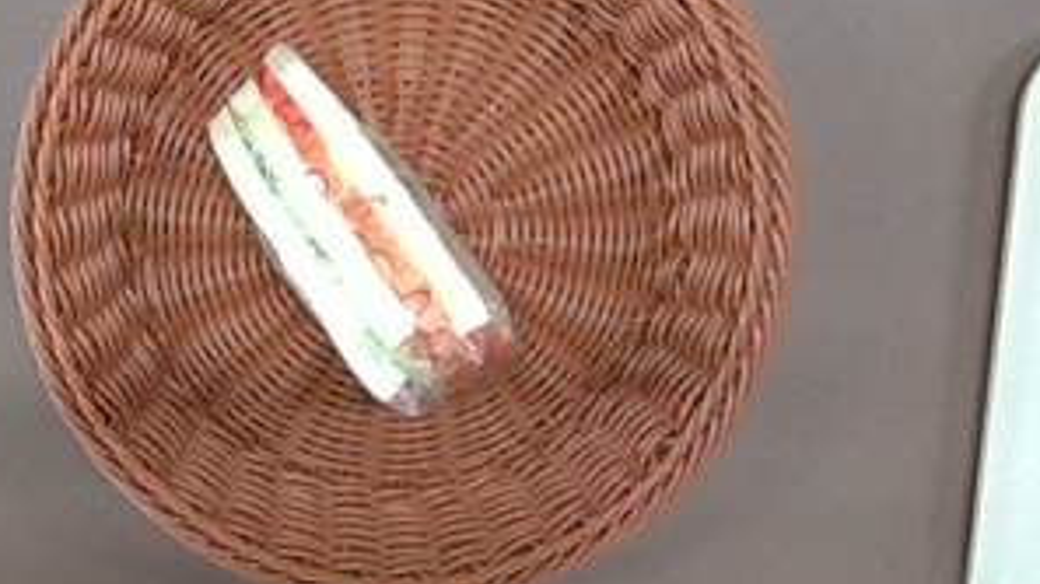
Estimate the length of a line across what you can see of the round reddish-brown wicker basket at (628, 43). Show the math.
Physical span ~ 29.1 cm
Opposite edges: (12, 211), (793, 211)
Apparent span = 793 - 12 = 781 px
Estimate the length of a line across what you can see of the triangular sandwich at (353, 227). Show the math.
Physical span ~ 5.6 cm
Opposite edges: (285, 278), (414, 182)
Apparent span = sqrt((414 - 285)**2 + (278 - 182)**2) = 161 px
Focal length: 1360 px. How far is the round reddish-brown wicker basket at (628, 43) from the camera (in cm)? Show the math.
Distance = focal length * physical span / apparent span = 1360 * 29.1 / 781 = 50.7 cm
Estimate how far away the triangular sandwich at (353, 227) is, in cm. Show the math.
Distance = focal length * physical span / apparent span = 1360 * 5.6 / 161 = 47.3 cm
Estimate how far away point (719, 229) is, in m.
0.525
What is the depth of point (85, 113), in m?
0.510
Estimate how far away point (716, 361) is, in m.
0.527
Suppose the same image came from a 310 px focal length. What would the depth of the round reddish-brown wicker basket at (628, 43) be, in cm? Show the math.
Distance = focal length * physical span / apparent span = 310 * 29.1 / 781 = 11.6 cm
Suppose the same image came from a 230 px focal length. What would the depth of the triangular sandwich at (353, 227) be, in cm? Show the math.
Distance = focal length * physical span / apparent span = 230 * 5.6 / 161 = 8.0 cm
